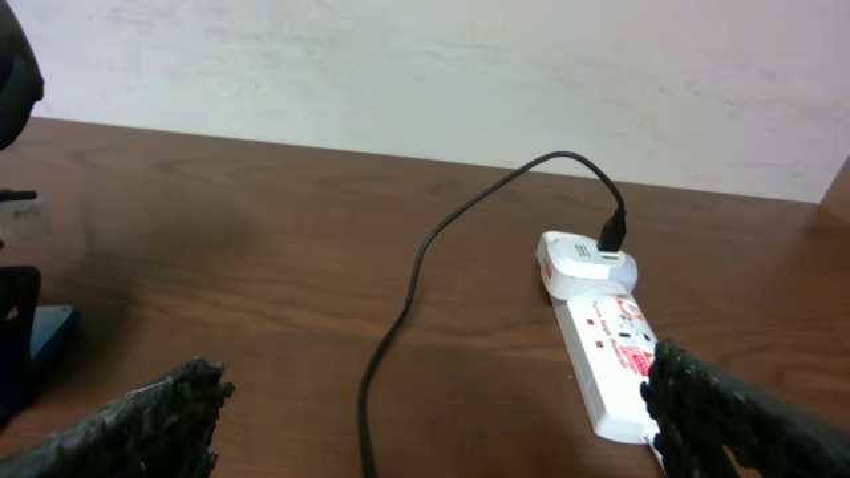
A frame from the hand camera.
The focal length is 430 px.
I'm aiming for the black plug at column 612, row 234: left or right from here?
Right, no doubt.
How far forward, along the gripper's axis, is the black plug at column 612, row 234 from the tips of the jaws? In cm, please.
It's 26.0cm.
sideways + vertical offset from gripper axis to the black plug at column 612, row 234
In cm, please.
The gripper should go 16.0cm to the right and 7.7cm down.
